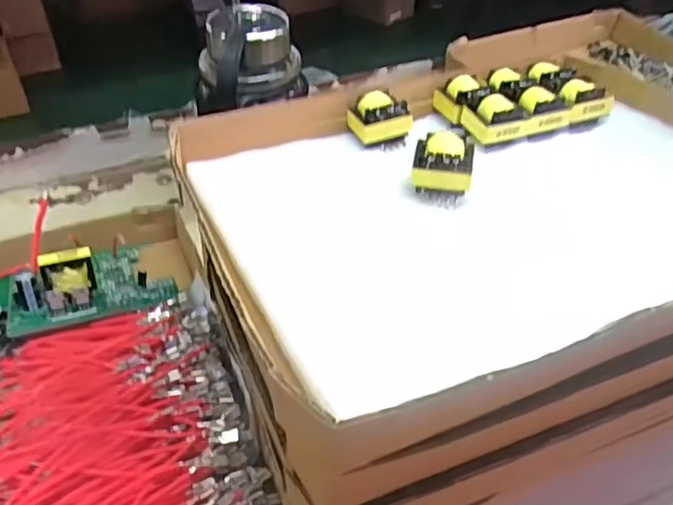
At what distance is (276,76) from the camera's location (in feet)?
1.59

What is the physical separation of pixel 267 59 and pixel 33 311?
0.25m

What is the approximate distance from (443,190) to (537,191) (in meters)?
0.06

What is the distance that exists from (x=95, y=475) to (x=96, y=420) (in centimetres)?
3.0

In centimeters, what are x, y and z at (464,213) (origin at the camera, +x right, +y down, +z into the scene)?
(7.2, -2.2, 34.7)

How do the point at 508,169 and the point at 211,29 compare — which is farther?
the point at 211,29

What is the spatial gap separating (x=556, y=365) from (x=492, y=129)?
0.19m

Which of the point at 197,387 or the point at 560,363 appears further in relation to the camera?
the point at 197,387

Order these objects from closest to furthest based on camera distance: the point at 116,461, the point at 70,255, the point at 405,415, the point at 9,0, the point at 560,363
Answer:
the point at 405,415 → the point at 560,363 → the point at 116,461 → the point at 70,255 → the point at 9,0

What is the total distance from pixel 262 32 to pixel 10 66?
2.21m

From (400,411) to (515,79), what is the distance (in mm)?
291

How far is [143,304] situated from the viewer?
416 millimetres

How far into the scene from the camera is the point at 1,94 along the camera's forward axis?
2.27 metres

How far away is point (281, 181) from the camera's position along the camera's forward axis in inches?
14.73

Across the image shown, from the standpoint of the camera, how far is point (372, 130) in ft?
1.27

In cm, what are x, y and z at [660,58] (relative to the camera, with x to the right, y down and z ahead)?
(33.6, -20.1, 64.6)

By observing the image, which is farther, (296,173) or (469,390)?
(296,173)

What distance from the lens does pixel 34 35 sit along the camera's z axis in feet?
7.77

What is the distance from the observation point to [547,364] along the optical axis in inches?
9.26

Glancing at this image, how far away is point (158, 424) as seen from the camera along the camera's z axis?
0.33 m

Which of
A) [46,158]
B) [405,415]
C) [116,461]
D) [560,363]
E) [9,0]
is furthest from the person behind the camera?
[9,0]

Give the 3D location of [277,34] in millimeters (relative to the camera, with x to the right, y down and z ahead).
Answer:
(-45, -166, 465)

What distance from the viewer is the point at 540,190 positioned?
1.181 ft
